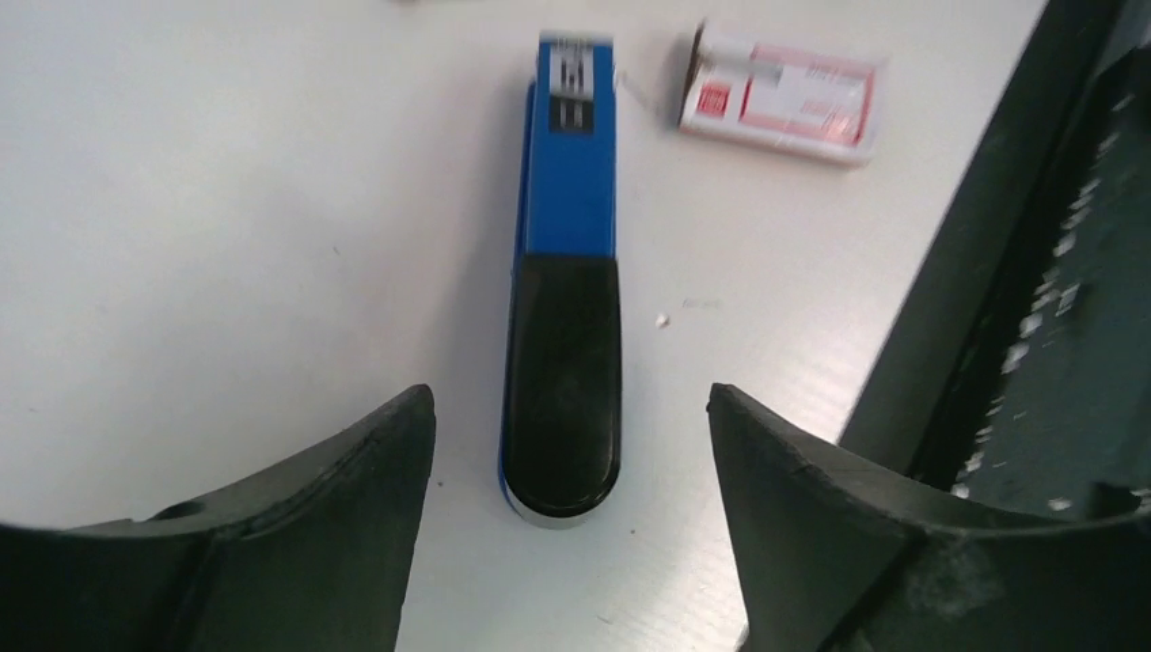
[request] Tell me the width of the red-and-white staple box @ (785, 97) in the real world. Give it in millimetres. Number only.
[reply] 36
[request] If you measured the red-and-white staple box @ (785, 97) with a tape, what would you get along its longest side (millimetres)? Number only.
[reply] 67
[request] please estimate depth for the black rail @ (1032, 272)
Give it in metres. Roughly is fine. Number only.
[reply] 0.21
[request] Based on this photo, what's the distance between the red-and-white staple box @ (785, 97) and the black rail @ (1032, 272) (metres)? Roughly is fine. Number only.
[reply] 0.11
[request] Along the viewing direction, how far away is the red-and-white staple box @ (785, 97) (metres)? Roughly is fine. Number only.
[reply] 0.20
